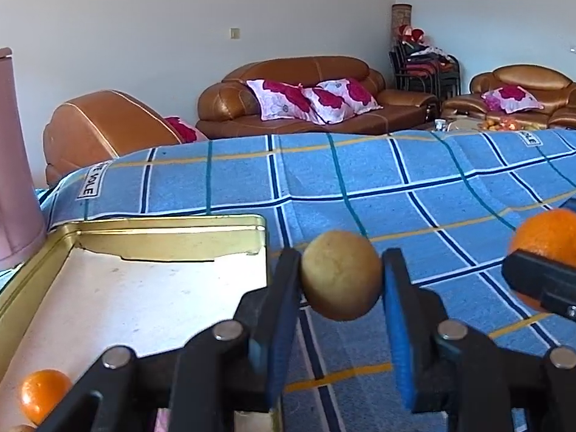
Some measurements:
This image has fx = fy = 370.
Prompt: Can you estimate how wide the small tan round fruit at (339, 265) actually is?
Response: 2.4 centimetres

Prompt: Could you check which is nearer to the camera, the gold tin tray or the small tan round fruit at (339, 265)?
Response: the small tan round fruit

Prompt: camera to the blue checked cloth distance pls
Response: 42.5 centimetres

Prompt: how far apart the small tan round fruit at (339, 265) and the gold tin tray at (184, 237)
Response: 23.5 centimetres

